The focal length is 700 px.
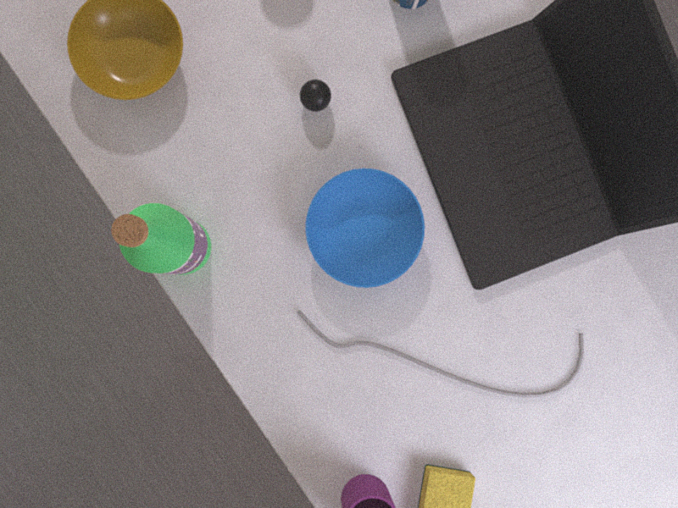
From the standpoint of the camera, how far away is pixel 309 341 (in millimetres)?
950

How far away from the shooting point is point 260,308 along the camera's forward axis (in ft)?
3.111

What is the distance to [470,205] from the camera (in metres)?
0.957

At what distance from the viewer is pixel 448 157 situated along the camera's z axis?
958 millimetres

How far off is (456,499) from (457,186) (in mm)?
415

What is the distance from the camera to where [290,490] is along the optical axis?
1.721 meters

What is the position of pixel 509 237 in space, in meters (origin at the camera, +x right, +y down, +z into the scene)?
(0.233, -0.023, 0.958)

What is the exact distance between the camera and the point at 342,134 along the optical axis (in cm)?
96.4

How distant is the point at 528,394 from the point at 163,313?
1.030 m

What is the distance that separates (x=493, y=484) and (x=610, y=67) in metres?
0.566

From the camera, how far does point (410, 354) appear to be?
95.7cm

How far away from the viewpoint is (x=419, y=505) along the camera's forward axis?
0.944 meters

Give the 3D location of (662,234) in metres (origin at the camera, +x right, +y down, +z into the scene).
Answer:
(0.452, -0.027, 0.982)

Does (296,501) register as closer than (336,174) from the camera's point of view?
No

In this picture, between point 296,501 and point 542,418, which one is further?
point 296,501

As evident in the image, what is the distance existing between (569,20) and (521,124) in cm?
14.3
